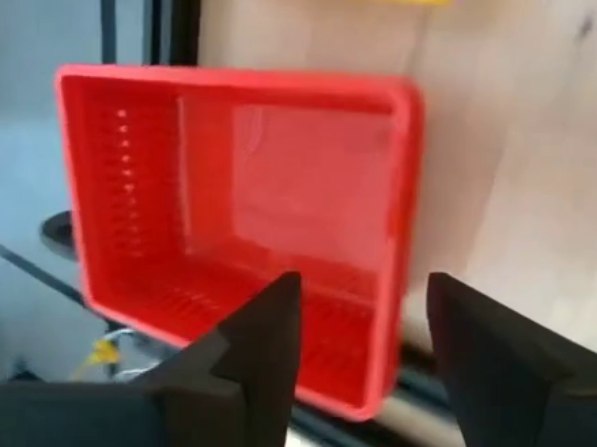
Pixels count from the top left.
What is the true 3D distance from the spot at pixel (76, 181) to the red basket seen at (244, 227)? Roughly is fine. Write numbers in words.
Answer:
Eighty-three millimetres
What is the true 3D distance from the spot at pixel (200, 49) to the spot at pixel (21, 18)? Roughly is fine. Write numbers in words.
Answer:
One thousand eight hundred twenty millimetres
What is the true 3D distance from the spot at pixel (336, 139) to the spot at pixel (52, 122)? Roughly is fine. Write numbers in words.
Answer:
One thousand eight hundred thirteen millimetres
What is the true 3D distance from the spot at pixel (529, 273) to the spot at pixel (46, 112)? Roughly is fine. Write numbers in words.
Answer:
One thousand nine hundred ten millimetres
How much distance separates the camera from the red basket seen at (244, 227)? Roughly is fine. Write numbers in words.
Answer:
Two hundred forty-two millimetres
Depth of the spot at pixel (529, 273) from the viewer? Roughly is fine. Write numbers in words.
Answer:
One hundred seventy-five millimetres
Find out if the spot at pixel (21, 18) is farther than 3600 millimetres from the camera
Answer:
No
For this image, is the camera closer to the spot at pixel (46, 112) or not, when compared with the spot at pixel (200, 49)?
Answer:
No
